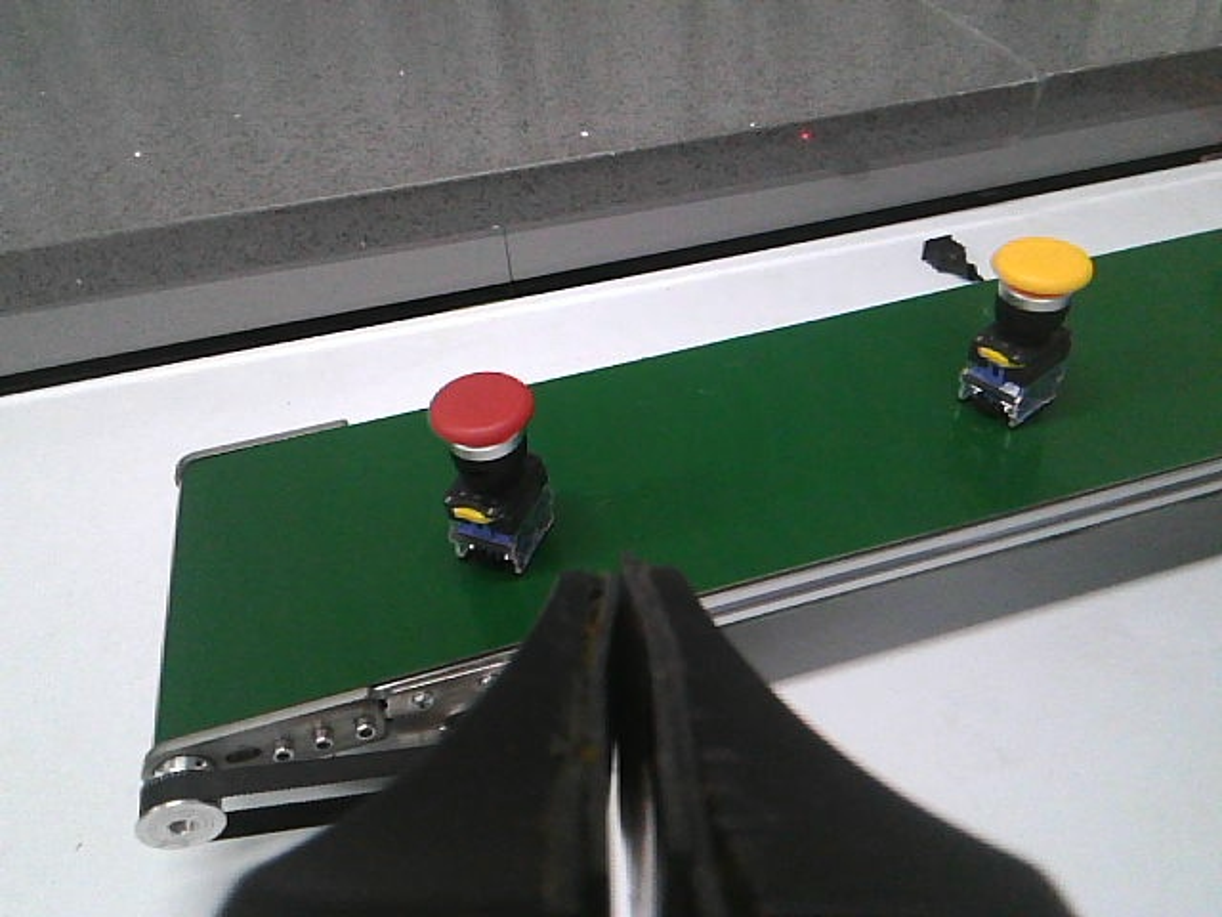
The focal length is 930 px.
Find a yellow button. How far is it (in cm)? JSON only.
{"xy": [1037, 266], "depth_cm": 37.2}
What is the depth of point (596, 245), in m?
0.636
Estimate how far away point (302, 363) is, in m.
0.600
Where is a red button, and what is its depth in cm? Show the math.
Position in the image: (482, 409)
Endpoints: (430, 410), (533, 410)
Span in pixels = 533 − 430 = 103 px
Actual span ≈ 3.6 cm
Depth = focal length × actual span / span in pixels = 930 × 3.6 / 103 = 32.5 cm
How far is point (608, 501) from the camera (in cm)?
39.9
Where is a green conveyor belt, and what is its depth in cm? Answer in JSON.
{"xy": [753, 457], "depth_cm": 41.2}
